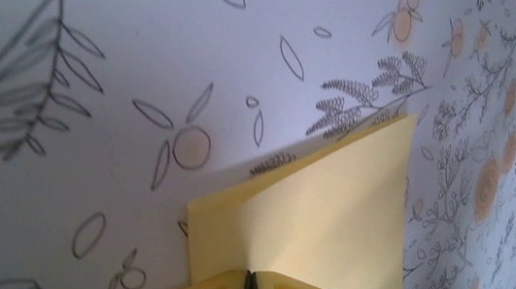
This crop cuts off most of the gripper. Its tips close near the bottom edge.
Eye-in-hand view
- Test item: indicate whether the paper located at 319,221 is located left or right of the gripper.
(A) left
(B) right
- B
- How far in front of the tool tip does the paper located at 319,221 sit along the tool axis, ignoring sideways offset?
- 2.1 centimetres.
